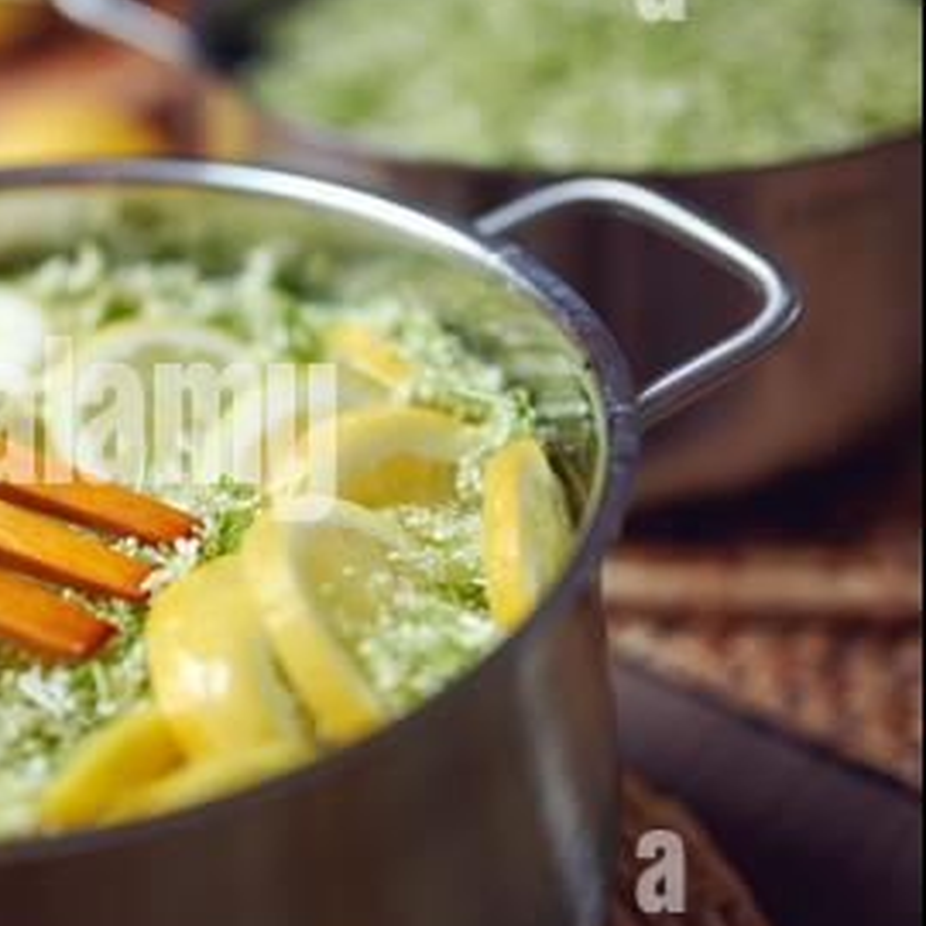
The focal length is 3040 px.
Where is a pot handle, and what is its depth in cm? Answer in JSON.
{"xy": [701, 245], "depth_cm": 56.7}
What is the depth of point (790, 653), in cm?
65.8
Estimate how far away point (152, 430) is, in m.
0.58
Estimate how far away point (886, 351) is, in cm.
66.9
